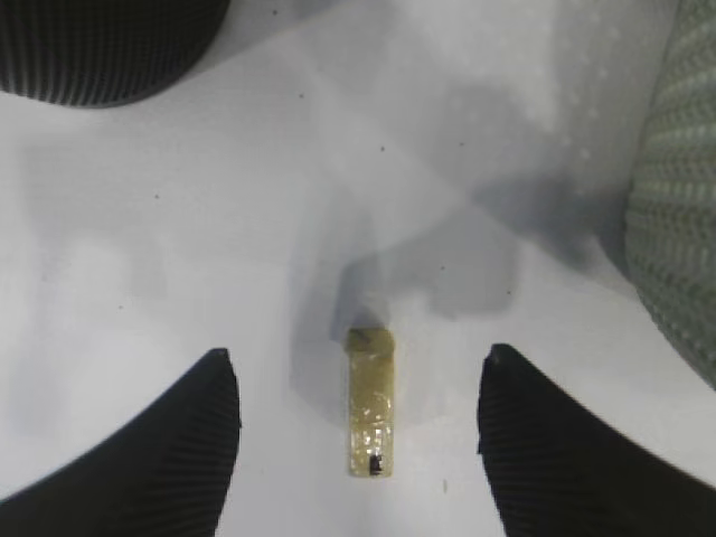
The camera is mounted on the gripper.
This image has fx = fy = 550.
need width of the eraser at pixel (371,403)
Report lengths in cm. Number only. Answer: 1.1
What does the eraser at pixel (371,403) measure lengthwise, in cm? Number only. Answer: 3.7
